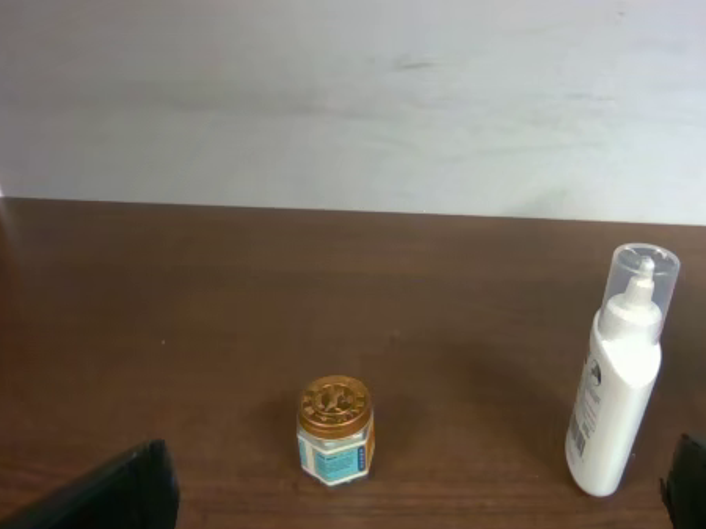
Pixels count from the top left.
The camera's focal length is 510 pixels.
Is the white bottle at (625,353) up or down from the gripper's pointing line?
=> It's down.
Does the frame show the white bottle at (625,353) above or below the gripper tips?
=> The white bottle at (625,353) appears above the gripper tips in the frame.
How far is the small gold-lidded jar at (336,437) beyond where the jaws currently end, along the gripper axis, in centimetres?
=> Estimated 13.3 centimetres.
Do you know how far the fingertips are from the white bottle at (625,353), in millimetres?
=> I estimate 171 millimetres.
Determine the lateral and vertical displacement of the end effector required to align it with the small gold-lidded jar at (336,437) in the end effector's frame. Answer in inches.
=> Shift 1.9 inches left and 4.6 inches down.
